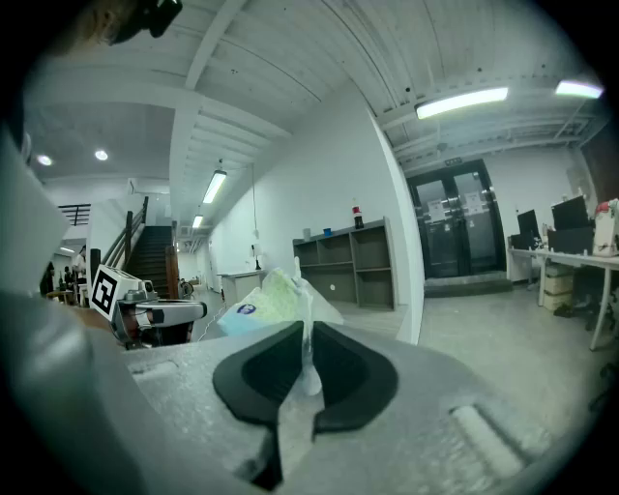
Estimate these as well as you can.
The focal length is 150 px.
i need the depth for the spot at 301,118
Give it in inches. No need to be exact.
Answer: Approximately 59 inches.
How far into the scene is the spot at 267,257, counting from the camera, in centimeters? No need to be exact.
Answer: Approximately 201 centimeters.
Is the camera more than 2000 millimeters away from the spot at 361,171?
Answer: No.
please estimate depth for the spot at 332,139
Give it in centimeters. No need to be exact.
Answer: Approximately 121 centimeters.
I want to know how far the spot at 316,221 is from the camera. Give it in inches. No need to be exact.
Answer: Approximately 54 inches.
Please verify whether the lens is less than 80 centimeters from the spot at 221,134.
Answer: No.
